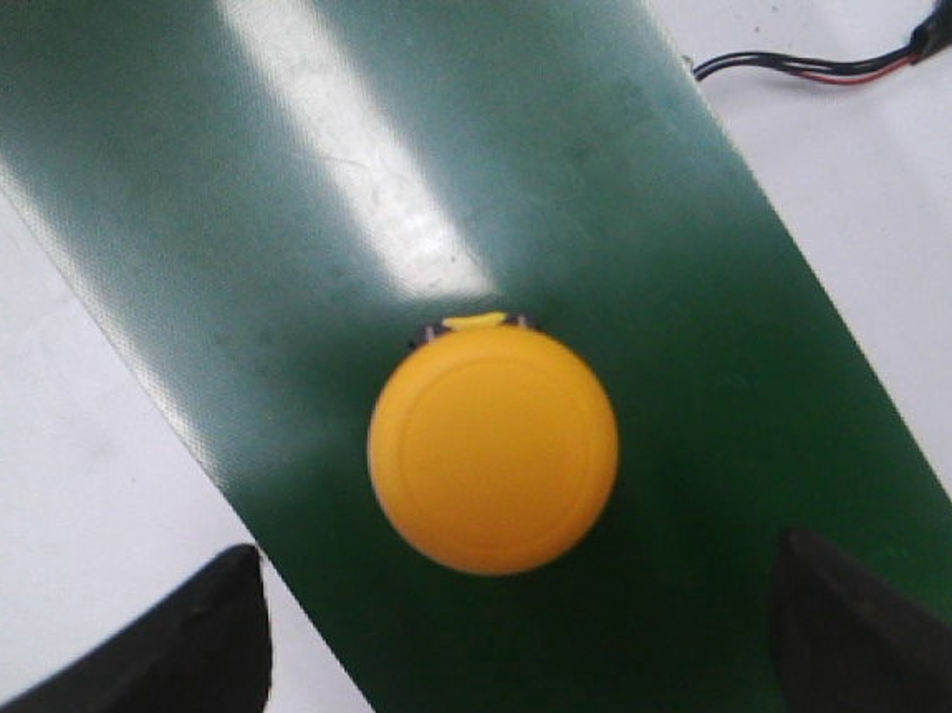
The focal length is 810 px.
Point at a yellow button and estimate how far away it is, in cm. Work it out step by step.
Pixel: (492, 430)
Endpoints: (368, 449), (616, 449)
Span in pixels = 616 − 368 = 248 px
Actual span ≈ 4.4 cm
Distance = focal length × actual span ÷ span in pixels = 810 × 4.4 ÷ 248 = 14.4 cm
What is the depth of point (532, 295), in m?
0.197
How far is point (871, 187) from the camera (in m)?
0.269
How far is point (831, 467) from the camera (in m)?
0.203
